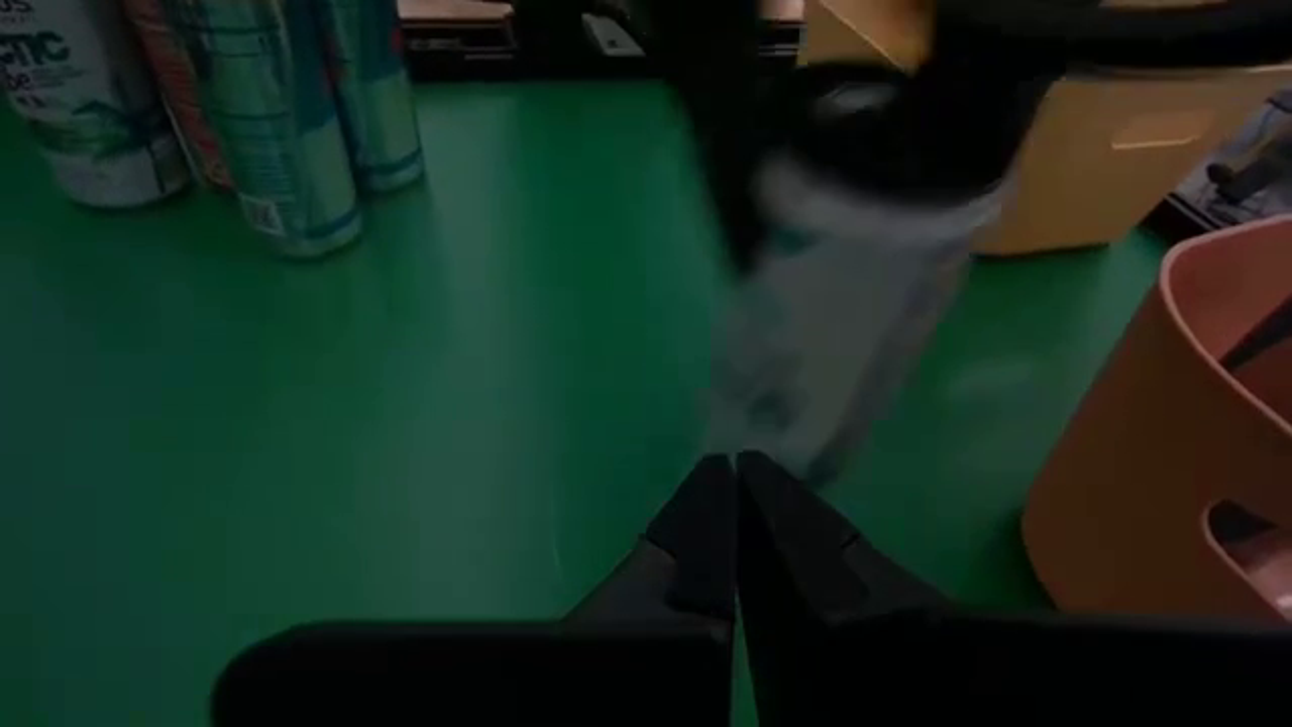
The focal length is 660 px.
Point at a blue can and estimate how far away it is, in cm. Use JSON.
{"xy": [253, 43], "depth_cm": 25.5}
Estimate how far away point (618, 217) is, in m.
0.377
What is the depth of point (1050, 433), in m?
0.296
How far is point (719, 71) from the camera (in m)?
0.134
